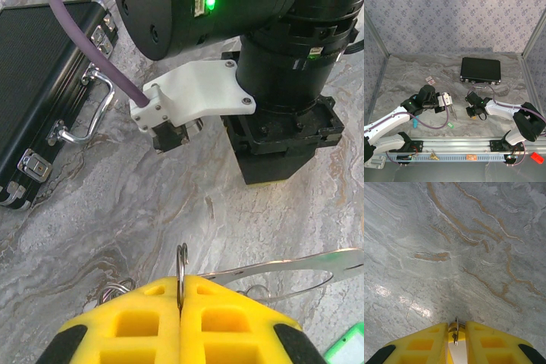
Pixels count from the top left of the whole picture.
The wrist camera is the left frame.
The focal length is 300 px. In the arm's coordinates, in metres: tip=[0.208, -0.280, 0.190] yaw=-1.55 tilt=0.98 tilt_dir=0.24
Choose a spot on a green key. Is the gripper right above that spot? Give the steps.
Green key: pixel (357, 346)
Going straight down, the gripper lands at: (246, 324)
Offset right in the image ≈ 0.076 m
Offset up in the image ≈ -0.016 m
Image right, in the arm's axes = (cos(yaw), sin(yaw)) = (cos(-1.55), sin(-1.55)) = (0.021, -1.000)
Image up, in the arm's axes = (-sin(yaw), cos(yaw)) = (1.000, 0.021)
Move = offset right * image right + offset up * image up = 0.076 * (0.021, -1.000) + (-0.016) * (1.000, 0.021) = (-0.014, -0.076) m
Goal = tip + move = (0.208, -0.280) + (-0.014, -0.076) = (0.194, -0.356) m
Length of the move = sqrt((-0.014)^2 + (-0.076)^2) = 0.077 m
Lined up (within 0.02 m)? 0.077 >= 0.02, so no
